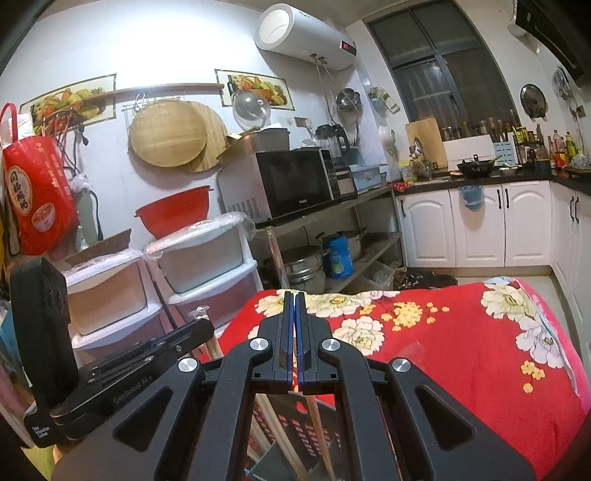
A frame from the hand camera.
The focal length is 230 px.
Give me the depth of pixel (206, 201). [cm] Roughly 72.8 cm from the viewpoint.
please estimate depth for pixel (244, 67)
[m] 1.134 m.
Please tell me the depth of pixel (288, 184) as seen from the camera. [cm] Looks like 87.5 cm.
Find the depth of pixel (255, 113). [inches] 44.0 in.
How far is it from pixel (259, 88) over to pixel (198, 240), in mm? I get 1162 mm.
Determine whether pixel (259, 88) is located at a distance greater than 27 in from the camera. Yes
